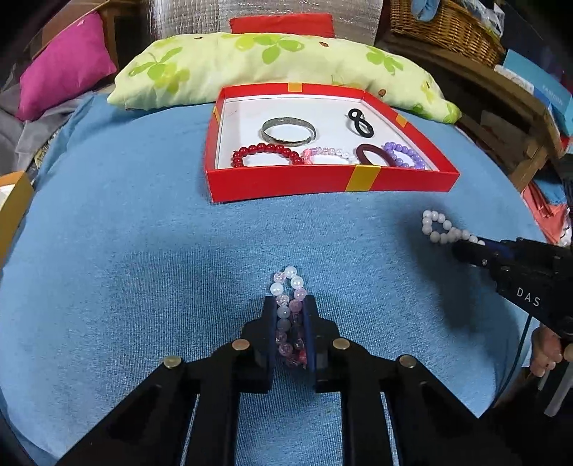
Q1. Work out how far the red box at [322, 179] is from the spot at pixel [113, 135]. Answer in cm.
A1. 37.6

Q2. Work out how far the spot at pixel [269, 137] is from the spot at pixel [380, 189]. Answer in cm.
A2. 12.7

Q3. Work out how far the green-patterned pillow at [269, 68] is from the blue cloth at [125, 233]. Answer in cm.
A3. 34.1

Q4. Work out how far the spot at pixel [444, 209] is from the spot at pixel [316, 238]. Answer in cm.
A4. 15.3

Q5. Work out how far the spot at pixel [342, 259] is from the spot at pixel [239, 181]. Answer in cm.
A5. 9.2

